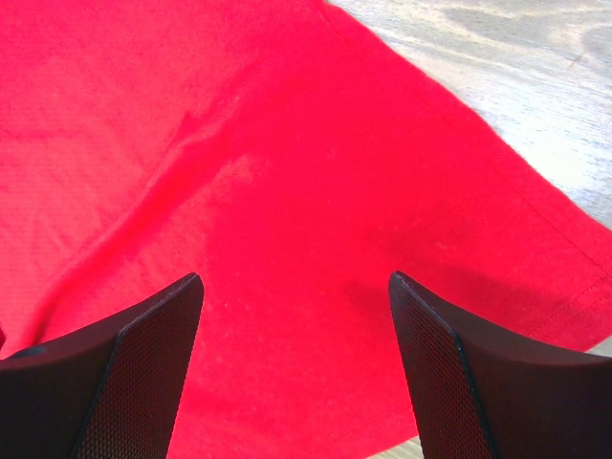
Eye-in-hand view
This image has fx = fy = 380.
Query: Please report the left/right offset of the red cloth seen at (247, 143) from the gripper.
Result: 2.9 cm left.
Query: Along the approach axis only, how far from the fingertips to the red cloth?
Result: 10.0 cm.
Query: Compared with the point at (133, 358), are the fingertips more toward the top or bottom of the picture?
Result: Top.
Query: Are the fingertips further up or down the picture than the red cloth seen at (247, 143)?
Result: Down.
